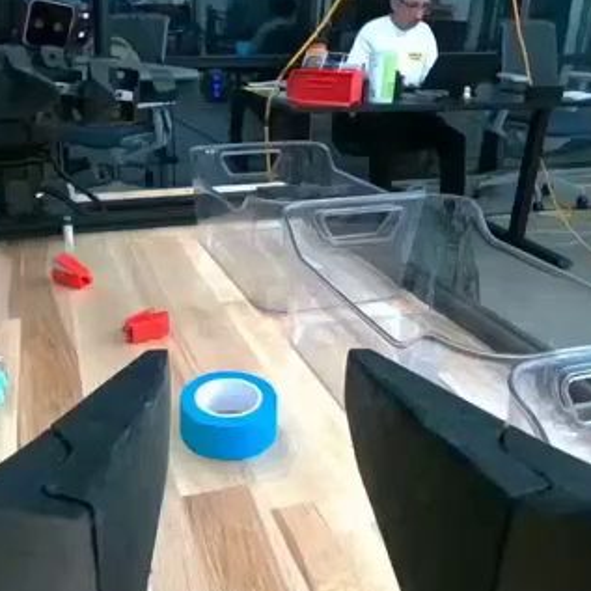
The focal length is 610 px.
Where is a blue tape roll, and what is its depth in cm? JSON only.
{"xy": [228, 398], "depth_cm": 38.4}
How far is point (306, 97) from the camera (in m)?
2.738
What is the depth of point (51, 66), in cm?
55.9
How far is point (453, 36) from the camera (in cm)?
341.3
